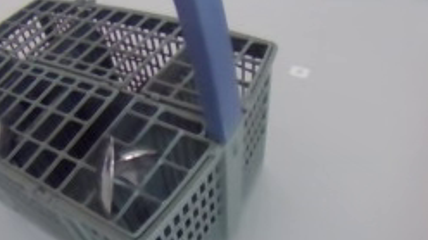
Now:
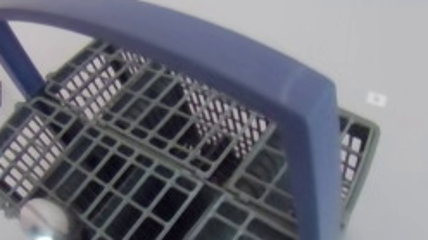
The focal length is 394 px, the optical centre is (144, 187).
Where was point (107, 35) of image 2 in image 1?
out of view
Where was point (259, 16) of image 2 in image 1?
out of view
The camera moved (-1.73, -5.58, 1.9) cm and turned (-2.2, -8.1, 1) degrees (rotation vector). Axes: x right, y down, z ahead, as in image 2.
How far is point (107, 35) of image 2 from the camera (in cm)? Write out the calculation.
Match in image 1: out of view, so can't triangulate
Depth ~ 12.1 cm
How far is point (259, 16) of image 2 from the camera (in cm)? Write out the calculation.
Match in image 1: out of view, so can't triangulate
Depth ~ 42.5 cm
